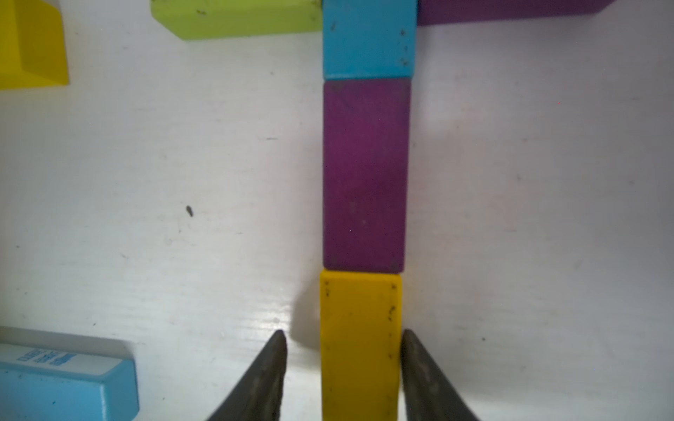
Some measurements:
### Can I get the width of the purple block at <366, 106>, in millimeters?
28 millimeters

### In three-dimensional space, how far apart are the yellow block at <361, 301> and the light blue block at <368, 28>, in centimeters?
8.3 centimeters

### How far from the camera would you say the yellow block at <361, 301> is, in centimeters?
8.3 centimeters

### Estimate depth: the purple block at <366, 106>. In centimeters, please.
7.7 centimeters

